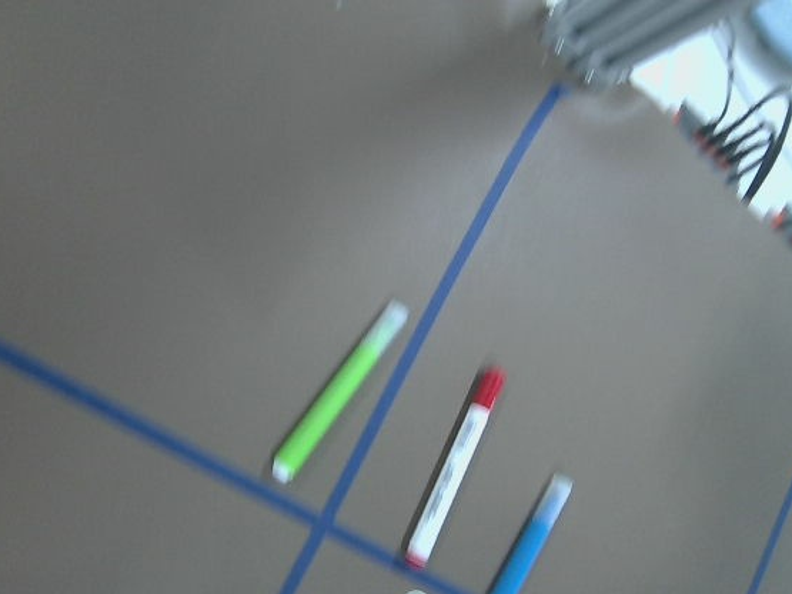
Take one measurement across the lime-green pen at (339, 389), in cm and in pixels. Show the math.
Actual size ~ 15.3 cm
Opposite edges: (276, 477), (402, 304)
Size in the image = sqrt((402 - 276)**2 + (477 - 304)**2) = 214 px
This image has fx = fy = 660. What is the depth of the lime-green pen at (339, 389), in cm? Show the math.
Depth = focal length * actual size / size in the image = 660 * 15.3 / 214 = 47.2 cm
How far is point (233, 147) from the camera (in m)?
0.458
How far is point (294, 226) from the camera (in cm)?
46.6
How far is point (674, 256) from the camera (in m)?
0.603
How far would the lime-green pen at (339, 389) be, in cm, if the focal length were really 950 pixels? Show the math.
Depth = focal length * actual size / size in the image = 950 * 15.3 / 214 = 67.9 cm
